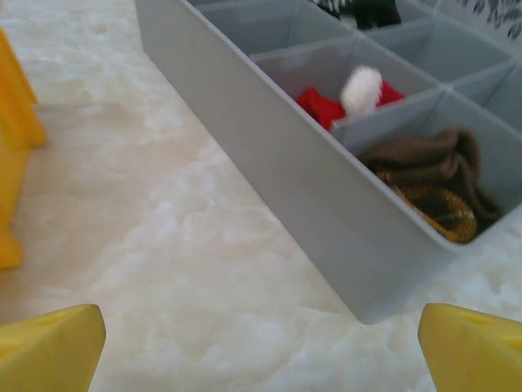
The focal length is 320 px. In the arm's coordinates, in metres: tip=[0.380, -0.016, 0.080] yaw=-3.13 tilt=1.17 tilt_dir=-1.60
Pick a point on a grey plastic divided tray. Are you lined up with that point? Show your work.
Grey plastic divided tray: at (269, 188)
Going straight down, the gripper lands at: (248, 373)
Offset right in the picture ≈ 0.009 m
Offset up in the picture ≈ 0.093 m
Picture right, in the arm's axes = (cos(yaw), sin(yaw)) = (cos(-3.13), sin(-3.13)) = (-1.000, -0.012)
Picture up, in the arm's axes = (-sin(yaw), cos(yaw)) = (0.012, -1.000)
Move = offset right × picture right + offset up × picture up = 0.009 × (-1.000, -0.012) + 0.093 × (0.012, -1.000) = (-0.008, -0.093) m
Goal = tip + move = (0.380, -0.016) + (-0.008, -0.093) = (0.372, -0.109) m
Length of the move = √((-0.008)² + (-0.093)²) = 0.093 m
Lined up (within 0.02 m)? 0.093 ≥ 0.02, so no
